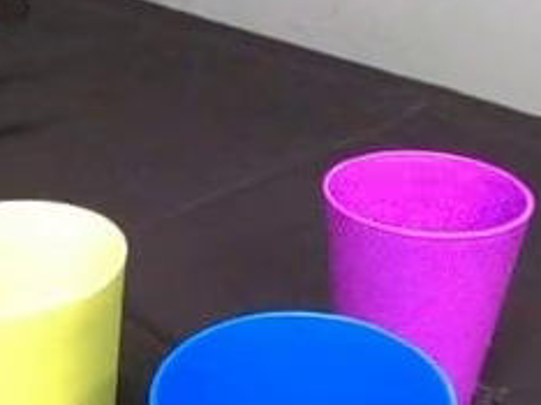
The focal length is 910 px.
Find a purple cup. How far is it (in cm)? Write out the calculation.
Position in the image: (426, 271)
Opposite edges: (328, 242), (505, 298)
Apparent size = √((505 − 328)² + (298 − 242)²) = 186 px
True size ≈ 5.6 cm
Distance from the camera = focal length × true size / apparent size = 910 × 5.6 / 186 = 27.4 cm
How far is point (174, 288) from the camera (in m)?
0.383
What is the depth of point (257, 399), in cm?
22.9
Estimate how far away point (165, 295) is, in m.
0.379
